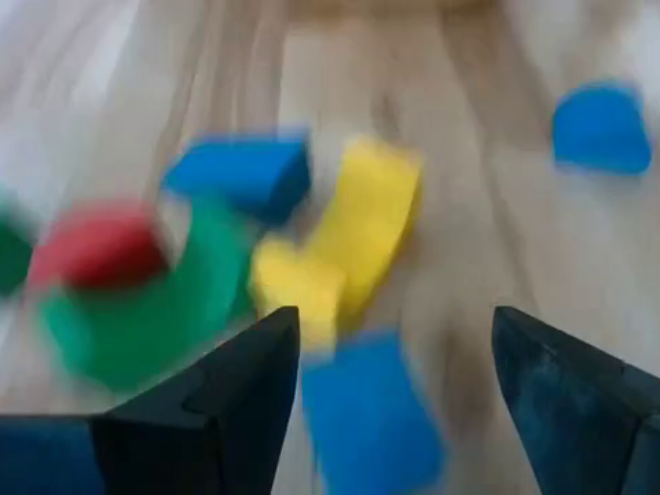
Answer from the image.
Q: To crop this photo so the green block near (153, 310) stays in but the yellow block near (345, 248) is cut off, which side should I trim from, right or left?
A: Right
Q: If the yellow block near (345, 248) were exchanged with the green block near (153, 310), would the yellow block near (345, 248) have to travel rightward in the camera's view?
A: No
